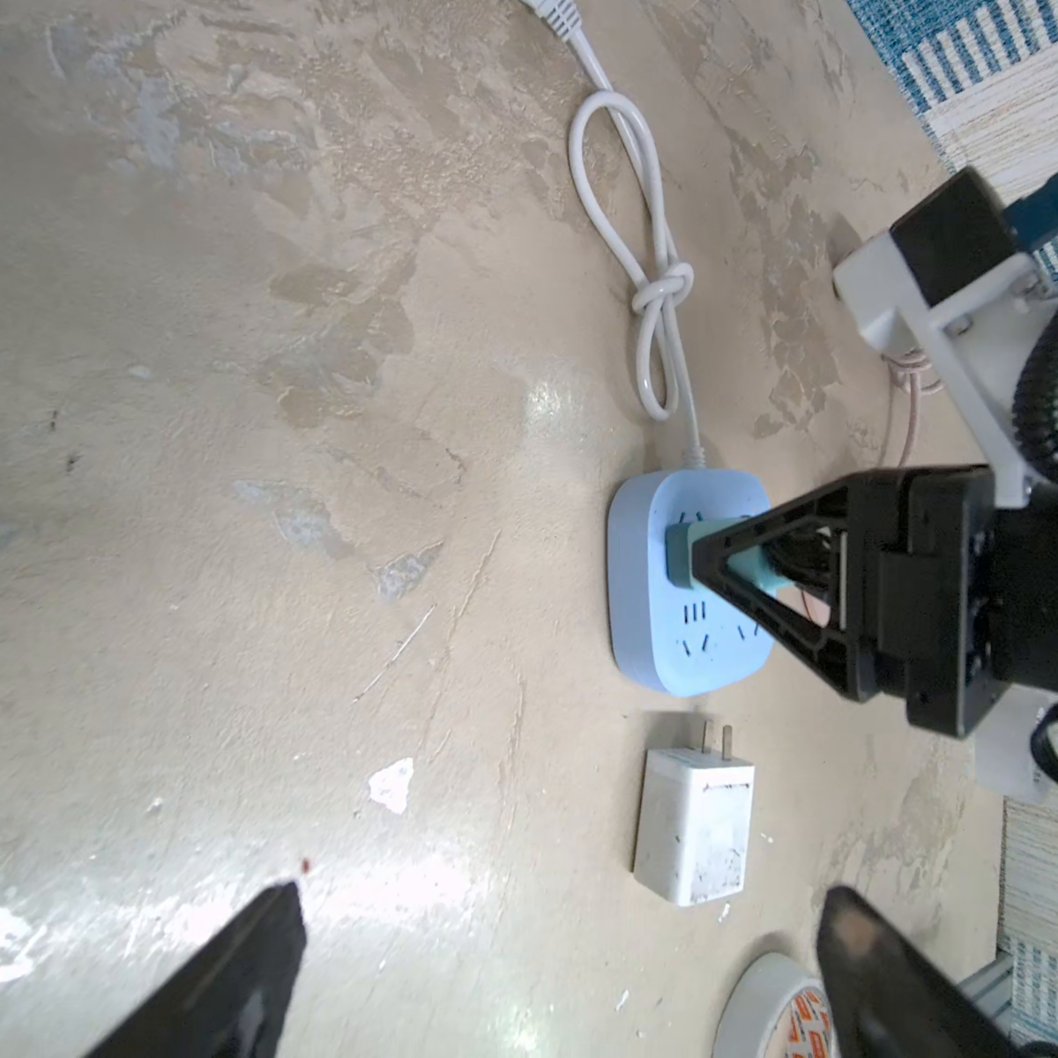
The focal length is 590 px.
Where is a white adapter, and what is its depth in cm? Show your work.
Position in the image: (697, 787)
Opposite edges: (641, 809), (750, 821)
Size in pixels = sqrt((750 - 641)^2 + (821 - 809)^2) = 110 px
Real size: about 5.5 cm
Depth = focal length * real size / size in pixels = 590 * 5.5 / 110 = 29.5 cm
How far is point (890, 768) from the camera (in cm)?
47.0
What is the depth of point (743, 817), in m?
0.292
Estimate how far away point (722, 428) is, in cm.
33.7
